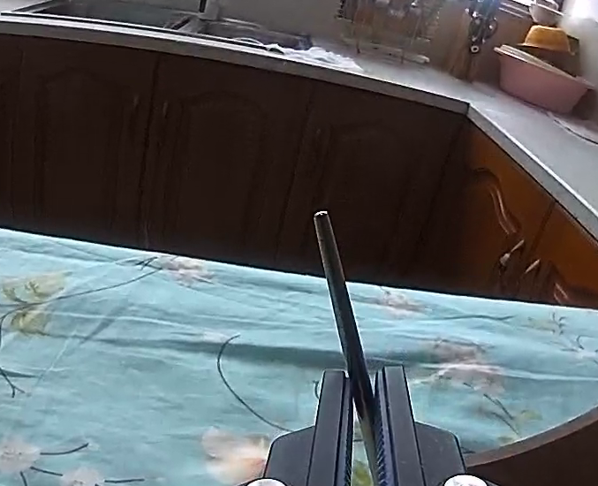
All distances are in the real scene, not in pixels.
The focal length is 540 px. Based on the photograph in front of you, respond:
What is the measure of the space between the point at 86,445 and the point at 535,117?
1312mm

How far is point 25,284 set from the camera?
36.9cm

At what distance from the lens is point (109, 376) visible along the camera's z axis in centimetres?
31.7

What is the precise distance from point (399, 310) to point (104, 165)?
97.0 cm

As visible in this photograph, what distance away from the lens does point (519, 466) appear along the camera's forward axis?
122 mm

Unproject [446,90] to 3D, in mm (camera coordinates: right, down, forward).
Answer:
(346, -366, 1231)

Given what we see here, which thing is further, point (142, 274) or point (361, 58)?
point (361, 58)

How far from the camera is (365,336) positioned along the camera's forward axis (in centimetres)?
40.2

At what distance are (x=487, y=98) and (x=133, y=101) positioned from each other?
2.810 feet

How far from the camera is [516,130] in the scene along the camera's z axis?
1046mm

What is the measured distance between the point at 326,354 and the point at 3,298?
0.237m

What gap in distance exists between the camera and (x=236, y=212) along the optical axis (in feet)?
4.252

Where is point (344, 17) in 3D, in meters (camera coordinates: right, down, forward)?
(0.114, -0.627, 1.420)

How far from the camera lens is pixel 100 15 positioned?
1.366m

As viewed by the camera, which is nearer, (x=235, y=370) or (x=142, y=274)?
(x=235, y=370)

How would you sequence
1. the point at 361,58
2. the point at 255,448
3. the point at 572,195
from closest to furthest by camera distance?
the point at 255,448, the point at 572,195, the point at 361,58

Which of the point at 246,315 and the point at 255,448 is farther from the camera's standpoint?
the point at 246,315

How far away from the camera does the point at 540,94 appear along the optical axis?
143.8cm

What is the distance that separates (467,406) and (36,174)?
1.173 meters

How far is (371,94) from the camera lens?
1.160m

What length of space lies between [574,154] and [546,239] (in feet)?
0.967

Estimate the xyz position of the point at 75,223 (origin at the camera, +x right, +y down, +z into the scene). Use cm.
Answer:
(-56.1, -5.0, 128.3)

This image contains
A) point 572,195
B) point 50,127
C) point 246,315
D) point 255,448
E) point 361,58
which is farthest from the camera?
point 361,58
